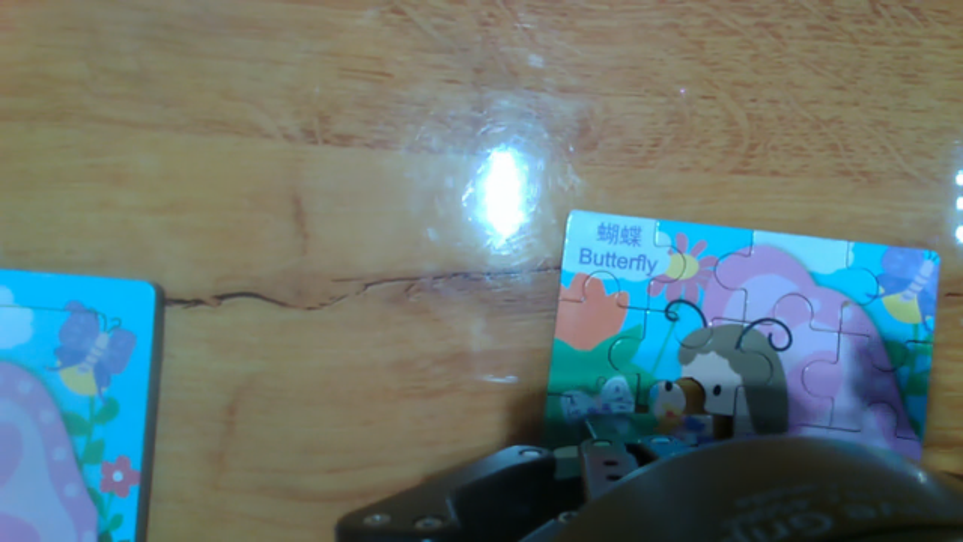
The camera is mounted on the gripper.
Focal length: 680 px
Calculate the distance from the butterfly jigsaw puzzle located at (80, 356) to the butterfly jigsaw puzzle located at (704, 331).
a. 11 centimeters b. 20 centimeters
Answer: b
